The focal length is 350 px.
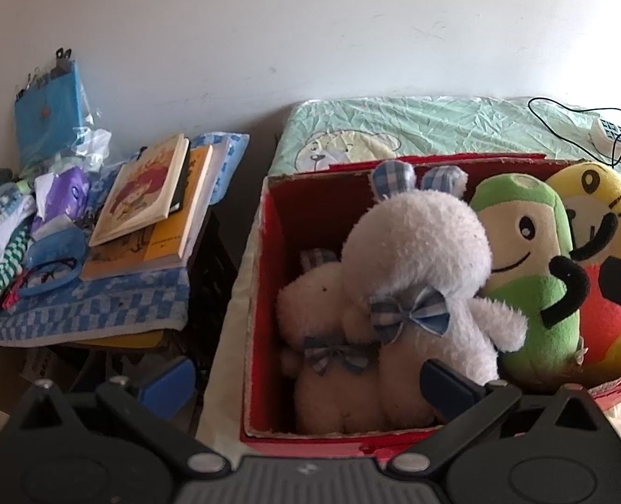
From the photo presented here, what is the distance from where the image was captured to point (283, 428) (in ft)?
0.616

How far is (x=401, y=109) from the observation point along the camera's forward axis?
1.809 ft

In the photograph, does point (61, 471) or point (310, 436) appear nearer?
point (61, 471)

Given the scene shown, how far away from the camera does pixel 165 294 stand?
388 millimetres

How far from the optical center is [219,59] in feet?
1.835

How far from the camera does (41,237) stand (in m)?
0.485

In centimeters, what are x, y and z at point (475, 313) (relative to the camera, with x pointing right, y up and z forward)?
(8.1, -2.9, 15.6)

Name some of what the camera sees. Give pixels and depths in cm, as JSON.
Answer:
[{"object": "green plush", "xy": [529, 265], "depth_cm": 16.1}, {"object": "red cardboard box", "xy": [255, 340], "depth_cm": 17.6}, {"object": "white bunny", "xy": [417, 256], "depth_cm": 14.7}, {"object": "side table", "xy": [79, 312], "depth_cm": 39.3}, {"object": "blue packet", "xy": [49, 111], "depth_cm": 54.6}]

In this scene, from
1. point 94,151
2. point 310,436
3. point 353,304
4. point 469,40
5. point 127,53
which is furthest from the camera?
point 94,151

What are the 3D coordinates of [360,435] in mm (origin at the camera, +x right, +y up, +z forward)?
(22, -79, 135)

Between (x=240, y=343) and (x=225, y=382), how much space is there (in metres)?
0.041

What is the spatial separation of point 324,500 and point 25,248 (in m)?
0.689

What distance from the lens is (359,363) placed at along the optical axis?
0.191 m

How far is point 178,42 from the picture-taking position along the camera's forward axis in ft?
1.732

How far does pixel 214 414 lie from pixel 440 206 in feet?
0.816

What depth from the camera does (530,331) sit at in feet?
0.497

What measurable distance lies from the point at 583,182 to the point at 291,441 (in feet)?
0.824

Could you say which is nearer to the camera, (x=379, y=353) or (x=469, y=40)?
(x=379, y=353)
